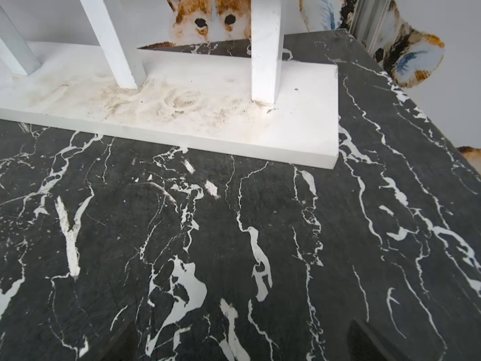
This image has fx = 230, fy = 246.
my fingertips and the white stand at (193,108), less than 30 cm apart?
yes
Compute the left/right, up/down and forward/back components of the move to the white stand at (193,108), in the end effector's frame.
left: 5.6 cm, then up: 6.5 cm, then forward: 19.9 cm
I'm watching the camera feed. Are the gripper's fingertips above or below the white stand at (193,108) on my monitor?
below
